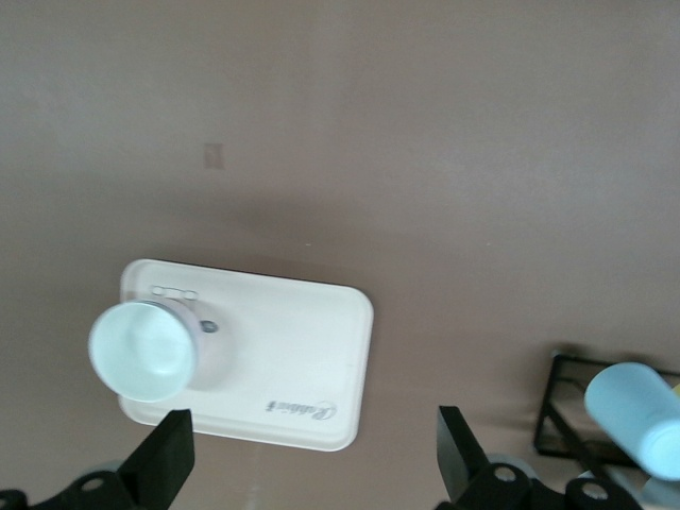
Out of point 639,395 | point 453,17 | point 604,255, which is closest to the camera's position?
point 639,395

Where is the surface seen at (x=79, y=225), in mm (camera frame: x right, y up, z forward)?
(-323, 41, 499)

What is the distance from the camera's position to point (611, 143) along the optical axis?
44.3 cm

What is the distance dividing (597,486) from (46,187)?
0.593 metres

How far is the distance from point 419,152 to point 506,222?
0.127 meters

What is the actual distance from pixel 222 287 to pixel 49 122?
277 millimetres

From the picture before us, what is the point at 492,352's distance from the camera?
1.632 feet

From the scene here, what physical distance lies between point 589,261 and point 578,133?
0.145 m

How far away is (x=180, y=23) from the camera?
447mm

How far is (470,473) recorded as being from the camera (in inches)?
4.43

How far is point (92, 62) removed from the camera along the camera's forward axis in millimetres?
461

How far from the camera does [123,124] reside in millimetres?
472

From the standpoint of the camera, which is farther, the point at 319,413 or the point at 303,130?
the point at 319,413

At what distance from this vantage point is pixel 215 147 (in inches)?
18.53

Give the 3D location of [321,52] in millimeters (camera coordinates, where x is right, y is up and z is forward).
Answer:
(-24, 224, 444)

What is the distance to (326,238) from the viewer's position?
48.3 cm

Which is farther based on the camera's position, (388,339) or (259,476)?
(259,476)
